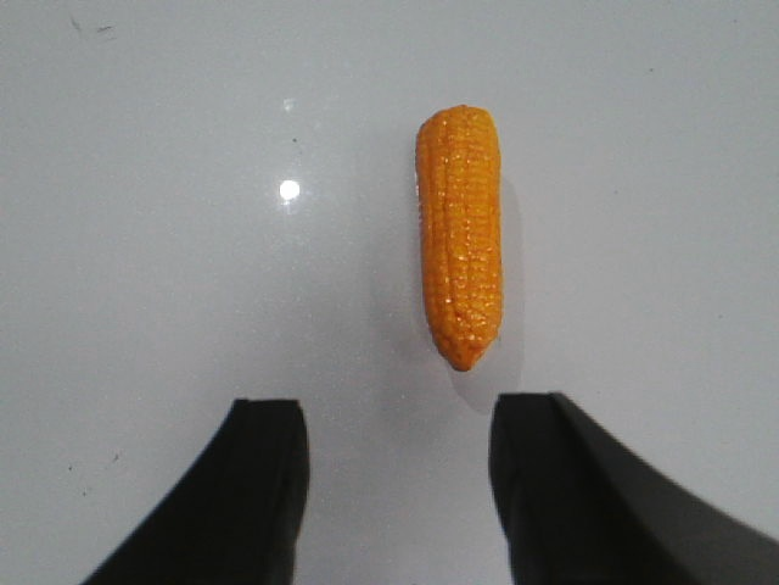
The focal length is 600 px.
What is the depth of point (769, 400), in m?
0.28
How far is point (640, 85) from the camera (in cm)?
34.8
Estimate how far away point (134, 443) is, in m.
0.30
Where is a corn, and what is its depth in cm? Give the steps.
Pixel: (458, 152)
Endpoints: (457, 106), (462, 369)
Size in the image = sqrt((462 - 457)**2 + (369 - 106)**2) = 263 px
Real size ~ 13.2 cm
Distance from the camera = focal length * real size / size in the image = 600 * 13.2 / 263 = 30.1 cm
